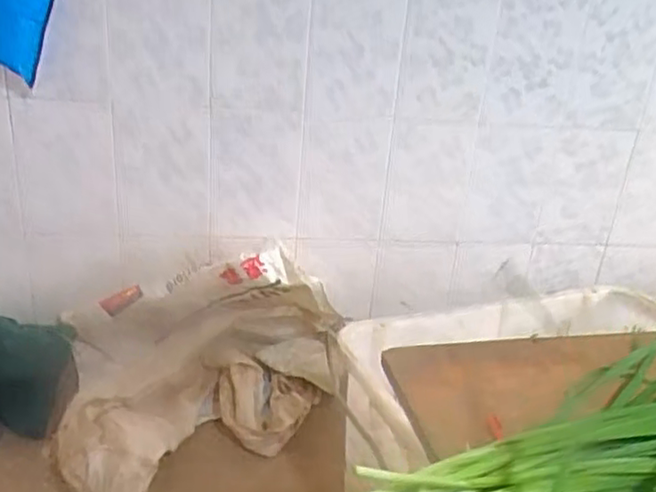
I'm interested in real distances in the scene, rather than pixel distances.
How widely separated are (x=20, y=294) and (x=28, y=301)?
0.079 ft

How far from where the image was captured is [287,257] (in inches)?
57.35

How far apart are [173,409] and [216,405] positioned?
5.37 inches

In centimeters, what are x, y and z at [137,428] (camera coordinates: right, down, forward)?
(-35.8, 34.3, 124.3)

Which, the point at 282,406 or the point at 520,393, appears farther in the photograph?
the point at 282,406

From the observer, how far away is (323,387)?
151.5 cm

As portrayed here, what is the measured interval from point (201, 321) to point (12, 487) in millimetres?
514

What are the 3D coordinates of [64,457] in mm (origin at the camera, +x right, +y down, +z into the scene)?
(-473, 380, 1188)

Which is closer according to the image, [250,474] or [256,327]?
[250,474]

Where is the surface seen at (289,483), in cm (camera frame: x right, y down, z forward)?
(-7.2, 44.9, 124.3)

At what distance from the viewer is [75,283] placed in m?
1.538

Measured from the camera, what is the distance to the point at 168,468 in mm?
1275

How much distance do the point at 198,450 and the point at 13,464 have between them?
34.0cm

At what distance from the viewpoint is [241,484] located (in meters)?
1.262

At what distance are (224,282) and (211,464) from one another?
386mm

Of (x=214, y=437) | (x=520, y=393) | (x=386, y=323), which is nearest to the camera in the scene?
(x=520, y=393)

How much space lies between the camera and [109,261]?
152.4cm

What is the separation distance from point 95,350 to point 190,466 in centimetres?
43.4

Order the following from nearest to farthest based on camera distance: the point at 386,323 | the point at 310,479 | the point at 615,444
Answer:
the point at 615,444 < the point at 386,323 < the point at 310,479

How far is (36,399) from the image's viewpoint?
4.493 feet

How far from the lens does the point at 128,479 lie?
1.139m

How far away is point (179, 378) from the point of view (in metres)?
1.444

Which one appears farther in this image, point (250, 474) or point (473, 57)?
point (473, 57)
